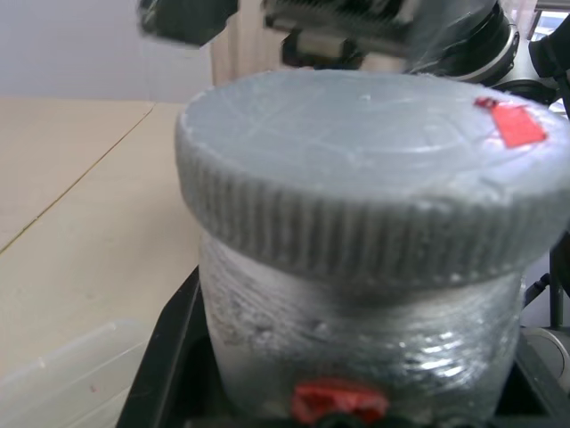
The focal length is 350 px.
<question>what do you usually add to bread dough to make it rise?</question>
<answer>yeast</answer>
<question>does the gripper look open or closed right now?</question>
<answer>open, around the container</answer>
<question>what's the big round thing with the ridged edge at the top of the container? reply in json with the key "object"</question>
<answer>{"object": "lid"}</answer>
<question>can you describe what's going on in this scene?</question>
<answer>a silvery container with a ridged grey screw-on top fills most of the view, with bits of red on it. there's a pale, light-coloured surface on the left and some dark, blurry equipment in the background.</answer>
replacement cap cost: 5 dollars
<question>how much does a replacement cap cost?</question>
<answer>5 dollars</answer>
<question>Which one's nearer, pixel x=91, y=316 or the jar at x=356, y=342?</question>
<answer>jar at x=356, y=342</answer>
